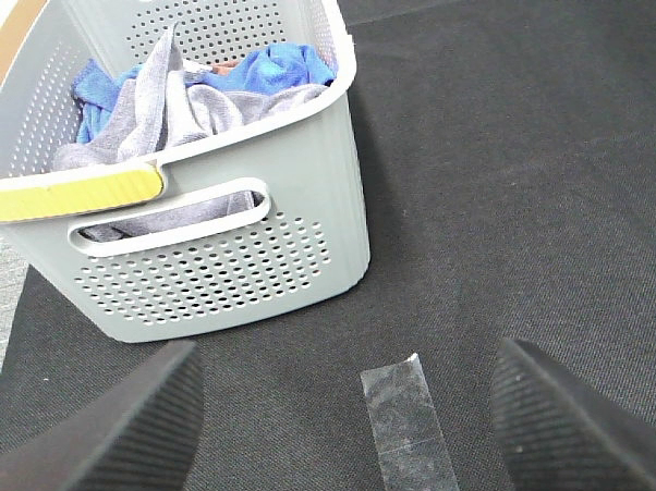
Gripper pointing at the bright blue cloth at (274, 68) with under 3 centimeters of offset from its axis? nope
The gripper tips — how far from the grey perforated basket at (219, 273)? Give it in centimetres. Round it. approximately 27 centimeters
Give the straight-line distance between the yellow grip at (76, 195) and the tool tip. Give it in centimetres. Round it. approximately 23 centimeters
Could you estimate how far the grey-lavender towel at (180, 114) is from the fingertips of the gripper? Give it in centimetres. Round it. approximately 35 centimeters
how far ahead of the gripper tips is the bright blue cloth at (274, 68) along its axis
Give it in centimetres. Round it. approximately 43 centimeters
